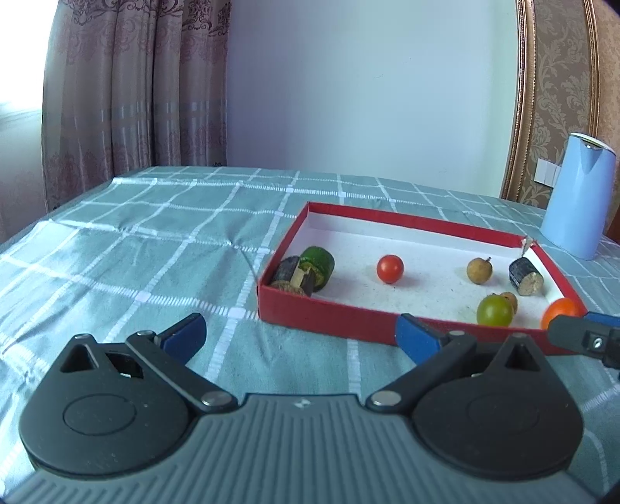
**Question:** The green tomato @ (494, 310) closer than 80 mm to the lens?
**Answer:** No

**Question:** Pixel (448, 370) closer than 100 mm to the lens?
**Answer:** Yes

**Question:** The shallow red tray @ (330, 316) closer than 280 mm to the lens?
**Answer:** Yes

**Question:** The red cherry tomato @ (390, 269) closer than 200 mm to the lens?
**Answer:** No

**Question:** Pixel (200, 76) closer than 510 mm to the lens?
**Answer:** No

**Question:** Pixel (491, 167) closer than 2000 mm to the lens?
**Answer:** Yes

